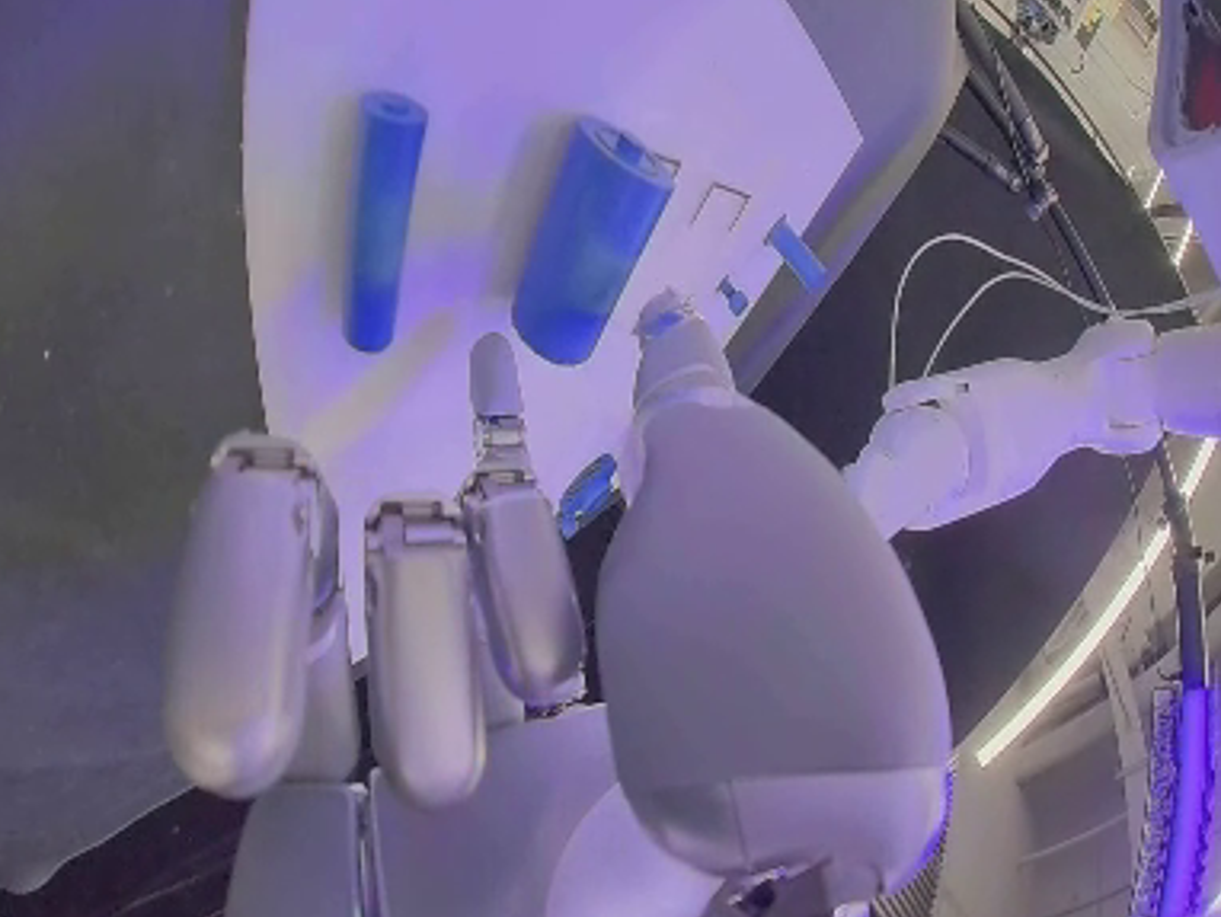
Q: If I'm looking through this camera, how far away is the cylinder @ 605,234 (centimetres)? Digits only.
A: 11.2
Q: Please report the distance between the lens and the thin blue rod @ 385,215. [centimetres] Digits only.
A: 7.9
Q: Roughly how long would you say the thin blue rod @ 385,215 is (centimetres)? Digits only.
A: 5.1
